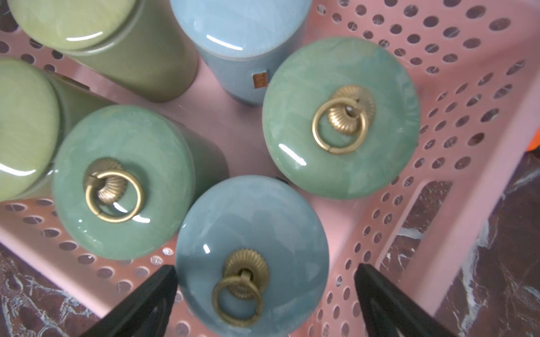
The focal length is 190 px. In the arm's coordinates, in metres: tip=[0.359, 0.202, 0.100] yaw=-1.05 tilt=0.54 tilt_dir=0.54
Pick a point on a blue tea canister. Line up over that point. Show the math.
Blue tea canister: at (251, 233)
Going straight down, the gripper lands at: (266, 273)
Error right in the image ≈ -0.008 m
Error up in the image ≈ 0.021 m
Image right, in the arm's axes = (cos(yaw), sin(yaw)) = (cos(-1.05), sin(-1.05)) = (0.498, -0.867)
Image up, in the arm's axes = (-sin(yaw), cos(yaw)) = (0.867, 0.498)
Move = error right · image right + error up · image up = -0.008 · (0.498, -0.867) + 0.021 · (0.867, 0.498) = (0.014, 0.017) m
Target = tip + move = (0.359, 0.202) + (0.014, 0.017) = (0.373, 0.219) m
Length of the move = √(0.014² + 0.017²) = 0.022 m
Lined up already (within 0.02 m)? 0.022 ≥ 0.02, so no
